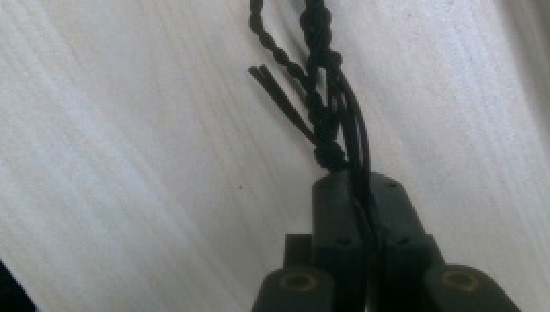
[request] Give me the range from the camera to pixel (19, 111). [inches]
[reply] Around 4.9 in.
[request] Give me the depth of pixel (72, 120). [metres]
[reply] Around 0.124 m.
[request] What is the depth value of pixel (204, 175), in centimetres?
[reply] Around 12.5 cm.
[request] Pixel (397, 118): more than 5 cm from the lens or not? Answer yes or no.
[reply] Yes.
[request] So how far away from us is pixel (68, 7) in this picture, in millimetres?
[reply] Around 119 mm.
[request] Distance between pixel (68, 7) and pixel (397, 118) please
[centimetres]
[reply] Around 8.9 cm.
